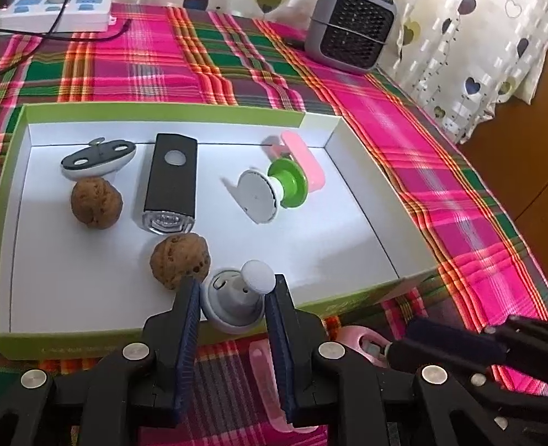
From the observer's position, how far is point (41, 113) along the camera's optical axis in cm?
16.6

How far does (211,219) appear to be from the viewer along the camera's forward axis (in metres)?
0.20

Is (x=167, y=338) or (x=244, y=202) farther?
(x=244, y=202)

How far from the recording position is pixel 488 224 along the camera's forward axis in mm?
330

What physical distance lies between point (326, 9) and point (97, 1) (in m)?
0.29

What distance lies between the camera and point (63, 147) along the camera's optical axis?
0.622 feet

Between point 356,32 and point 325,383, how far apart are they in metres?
0.45

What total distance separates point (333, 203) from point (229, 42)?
27.2 centimetres

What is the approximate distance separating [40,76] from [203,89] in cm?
15.4

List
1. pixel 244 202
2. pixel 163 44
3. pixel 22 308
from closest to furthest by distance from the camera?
pixel 22 308
pixel 244 202
pixel 163 44

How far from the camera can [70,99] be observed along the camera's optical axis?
0.22m

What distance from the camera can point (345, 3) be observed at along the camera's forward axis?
366mm

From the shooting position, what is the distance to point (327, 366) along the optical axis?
2.99 inches

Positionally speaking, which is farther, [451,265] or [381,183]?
[451,265]

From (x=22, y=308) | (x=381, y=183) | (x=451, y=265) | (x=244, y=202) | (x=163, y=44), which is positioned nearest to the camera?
(x=22, y=308)

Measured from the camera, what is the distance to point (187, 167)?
0.19 m

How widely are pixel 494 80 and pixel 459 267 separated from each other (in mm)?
796

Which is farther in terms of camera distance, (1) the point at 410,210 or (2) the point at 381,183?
(1) the point at 410,210

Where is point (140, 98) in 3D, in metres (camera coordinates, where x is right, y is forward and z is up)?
(-0.109, 0.251, 0.102)

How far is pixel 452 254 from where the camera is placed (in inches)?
10.68

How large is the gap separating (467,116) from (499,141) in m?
0.16

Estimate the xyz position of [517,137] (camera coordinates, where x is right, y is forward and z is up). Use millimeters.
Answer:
(769, 836, 243)

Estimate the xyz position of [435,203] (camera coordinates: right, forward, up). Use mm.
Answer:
(159, 306, 16)
